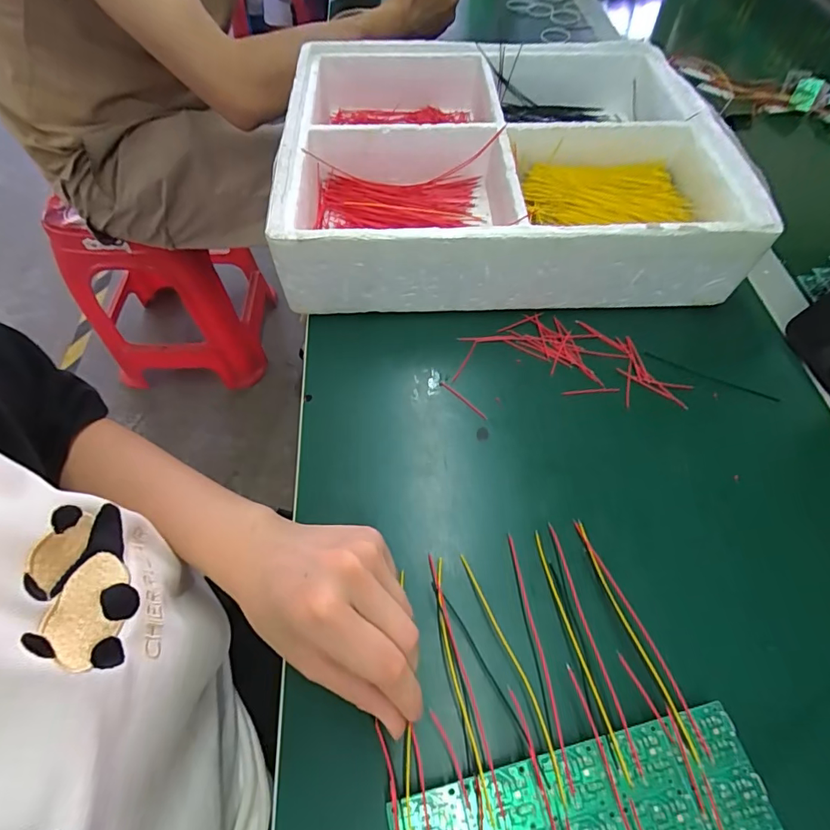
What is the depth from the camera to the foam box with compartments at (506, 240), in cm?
43.5
